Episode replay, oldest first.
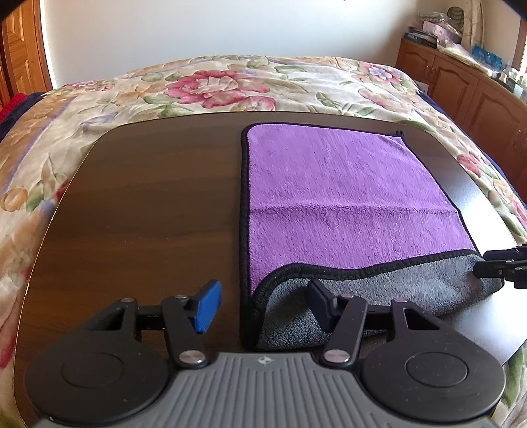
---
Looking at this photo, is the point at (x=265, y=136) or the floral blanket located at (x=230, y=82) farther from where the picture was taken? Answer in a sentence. The more distant is the floral blanket located at (x=230, y=82).
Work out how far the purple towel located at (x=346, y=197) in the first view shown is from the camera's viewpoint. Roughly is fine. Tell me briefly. 24 cm or so.
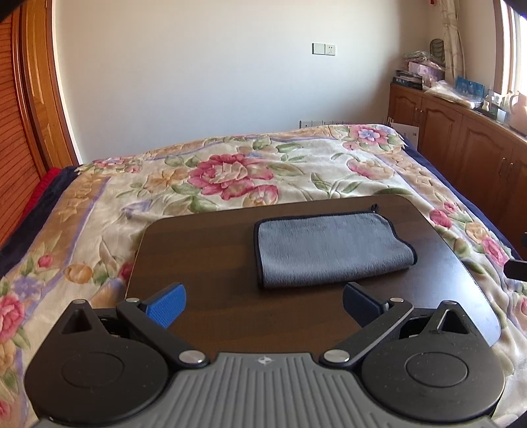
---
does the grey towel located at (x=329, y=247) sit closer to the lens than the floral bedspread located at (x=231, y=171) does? Yes.
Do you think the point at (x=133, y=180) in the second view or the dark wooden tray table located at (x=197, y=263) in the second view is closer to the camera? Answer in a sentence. The dark wooden tray table located at (x=197, y=263) in the second view is nearer.
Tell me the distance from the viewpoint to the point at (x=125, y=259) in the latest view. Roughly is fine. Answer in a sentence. Its depth is about 44 cm.
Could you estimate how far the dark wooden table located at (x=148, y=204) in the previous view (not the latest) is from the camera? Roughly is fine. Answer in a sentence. The depth is 23 cm.
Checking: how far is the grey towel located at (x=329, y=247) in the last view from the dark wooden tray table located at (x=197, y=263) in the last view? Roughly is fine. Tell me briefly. About 23 cm, straight-line.
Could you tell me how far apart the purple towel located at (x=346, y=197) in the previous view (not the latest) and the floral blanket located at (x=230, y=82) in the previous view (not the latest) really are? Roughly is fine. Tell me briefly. Around 46 cm.
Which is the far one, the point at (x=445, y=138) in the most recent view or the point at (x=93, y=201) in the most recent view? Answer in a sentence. I think the point at (x=445, y=138) in the most recent view.
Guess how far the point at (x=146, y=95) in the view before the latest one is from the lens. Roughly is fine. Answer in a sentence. The camera is 47 cm from the point at (x=146, y=95) in the view before the latest one.
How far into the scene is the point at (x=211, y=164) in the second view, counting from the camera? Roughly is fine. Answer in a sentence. I'd say 75 cm.
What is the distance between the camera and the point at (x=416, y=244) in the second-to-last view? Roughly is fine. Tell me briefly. Estimated at 21 cm.
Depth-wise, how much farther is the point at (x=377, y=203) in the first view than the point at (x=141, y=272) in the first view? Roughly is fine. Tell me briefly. Close to 6 cm.
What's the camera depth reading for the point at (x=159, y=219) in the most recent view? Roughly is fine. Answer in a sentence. The point at (x=159, y=219) in the most recent view sits about 53 cm away.
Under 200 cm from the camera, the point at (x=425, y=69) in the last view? Yes.
